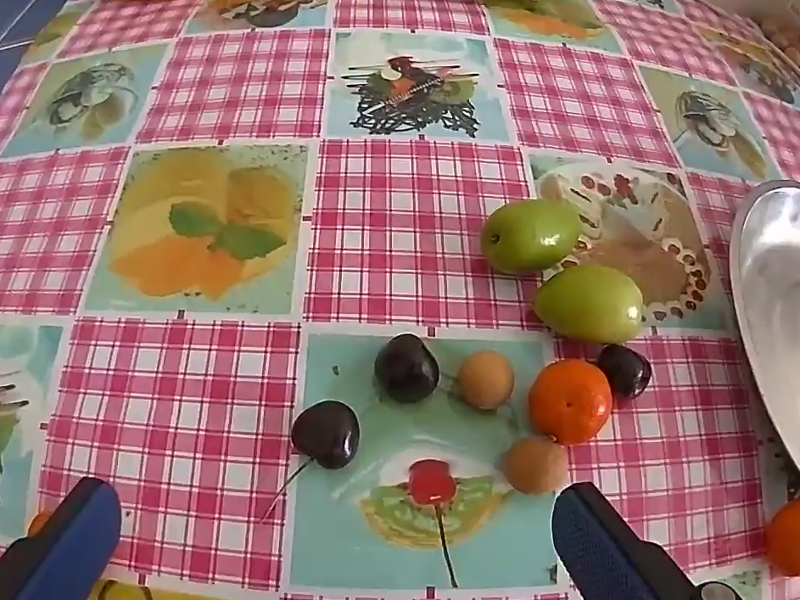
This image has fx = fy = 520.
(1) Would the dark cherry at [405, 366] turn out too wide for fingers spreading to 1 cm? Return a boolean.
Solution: true
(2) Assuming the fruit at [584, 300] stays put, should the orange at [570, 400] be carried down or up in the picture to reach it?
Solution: up
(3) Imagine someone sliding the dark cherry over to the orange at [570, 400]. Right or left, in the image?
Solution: right
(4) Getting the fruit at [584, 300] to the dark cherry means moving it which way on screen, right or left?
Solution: left
